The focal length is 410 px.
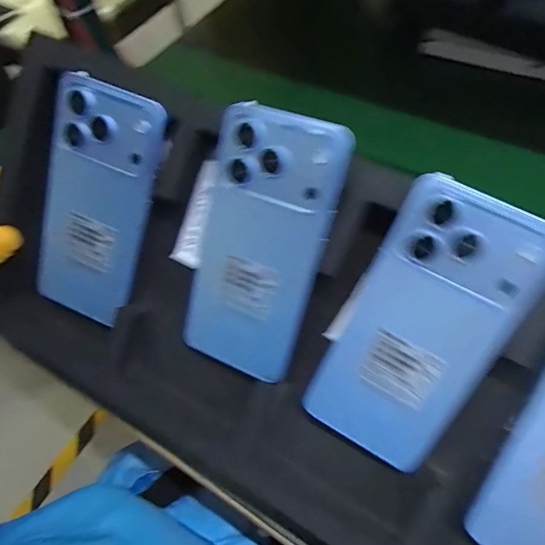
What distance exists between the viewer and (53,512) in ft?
1.087

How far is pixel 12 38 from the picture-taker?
0.619 metres

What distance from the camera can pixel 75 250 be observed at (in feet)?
0.987

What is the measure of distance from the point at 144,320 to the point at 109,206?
84mm

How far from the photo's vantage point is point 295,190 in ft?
0.775

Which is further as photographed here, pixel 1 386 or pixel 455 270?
pixel 1 386

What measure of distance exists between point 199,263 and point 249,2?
63.3 centimetres

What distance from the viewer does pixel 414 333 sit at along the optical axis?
23.5 centimetres

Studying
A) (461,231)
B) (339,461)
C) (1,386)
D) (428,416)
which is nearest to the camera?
(461,231)

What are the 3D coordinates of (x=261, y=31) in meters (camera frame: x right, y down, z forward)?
(-0.019, -0.422, 0.726)

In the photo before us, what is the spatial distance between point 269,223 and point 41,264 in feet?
0.605

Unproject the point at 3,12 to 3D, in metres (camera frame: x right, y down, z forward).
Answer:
(-0.427, -0.412, 0.657)

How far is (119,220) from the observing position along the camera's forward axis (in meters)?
0.285

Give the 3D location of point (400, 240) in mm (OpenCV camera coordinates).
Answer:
(70, -18, 227)

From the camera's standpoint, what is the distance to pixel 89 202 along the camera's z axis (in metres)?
0.284

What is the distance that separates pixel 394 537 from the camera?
258 millimetres

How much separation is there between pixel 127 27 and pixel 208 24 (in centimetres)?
15.6

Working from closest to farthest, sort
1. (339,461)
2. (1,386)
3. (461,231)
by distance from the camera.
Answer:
(461,231) → (339,461) → (1,386)

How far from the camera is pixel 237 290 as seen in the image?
0.882 feet

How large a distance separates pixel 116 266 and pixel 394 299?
0.194 meters

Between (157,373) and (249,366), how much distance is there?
0.075m

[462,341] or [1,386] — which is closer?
[462,341]

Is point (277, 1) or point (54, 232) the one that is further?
point (277, 1)
